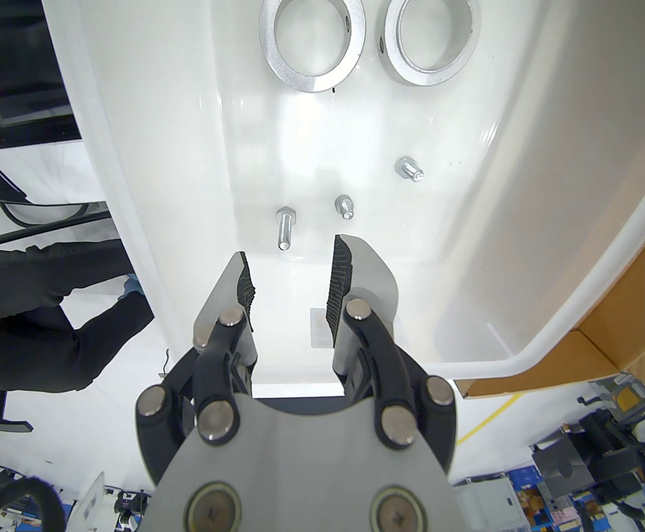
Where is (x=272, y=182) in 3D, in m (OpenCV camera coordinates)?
(-0.025, -0.053, 0.163)

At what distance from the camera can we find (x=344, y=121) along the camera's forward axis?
142 mm

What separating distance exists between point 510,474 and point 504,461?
3.975 ft

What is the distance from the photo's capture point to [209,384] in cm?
6.6

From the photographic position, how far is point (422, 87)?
131 millimetres

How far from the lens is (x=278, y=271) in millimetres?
211

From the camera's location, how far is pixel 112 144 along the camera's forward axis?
6.5cm

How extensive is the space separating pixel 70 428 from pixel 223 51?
11.867 feet

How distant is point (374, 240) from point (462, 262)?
79 mm

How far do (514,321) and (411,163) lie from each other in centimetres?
11.5

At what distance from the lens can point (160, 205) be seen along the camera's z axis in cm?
17.2

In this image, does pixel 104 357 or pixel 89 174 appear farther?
pixel 104 357

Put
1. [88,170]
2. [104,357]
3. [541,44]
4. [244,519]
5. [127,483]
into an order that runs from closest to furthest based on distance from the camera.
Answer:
1. [244,519]
2. [541,44]
3. [88,170]
4. [104,357]
5. [127,483]

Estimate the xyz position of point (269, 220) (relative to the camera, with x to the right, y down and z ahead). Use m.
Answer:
(-0.030, -0.029, 0.181)

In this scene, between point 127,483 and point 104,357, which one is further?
point 127,483

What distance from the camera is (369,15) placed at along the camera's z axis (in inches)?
4.40

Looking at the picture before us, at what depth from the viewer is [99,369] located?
2.445ft

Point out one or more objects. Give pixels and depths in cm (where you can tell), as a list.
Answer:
- hex bolt [283, 229]: 17.3 cm
- rings [313, 44]
- tray [150, 211]
